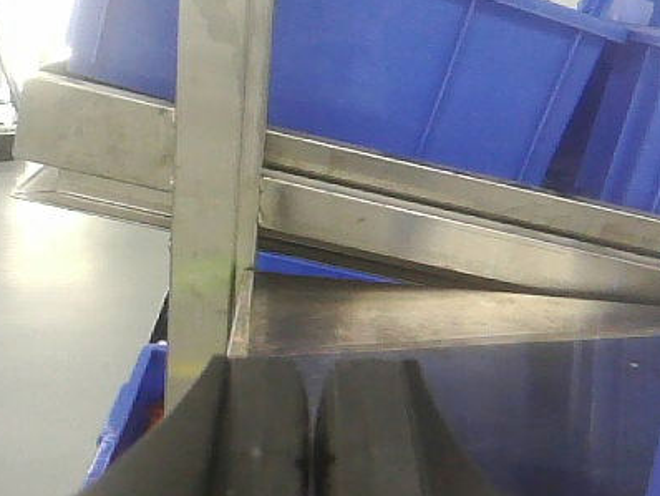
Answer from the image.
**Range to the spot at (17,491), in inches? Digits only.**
56.1

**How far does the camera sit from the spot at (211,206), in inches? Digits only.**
23.2

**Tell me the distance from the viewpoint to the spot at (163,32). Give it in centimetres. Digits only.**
64.2

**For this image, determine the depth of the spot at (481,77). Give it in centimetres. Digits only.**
71.5

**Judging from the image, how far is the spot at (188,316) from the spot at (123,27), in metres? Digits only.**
0.235

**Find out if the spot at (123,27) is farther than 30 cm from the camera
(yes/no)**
yes

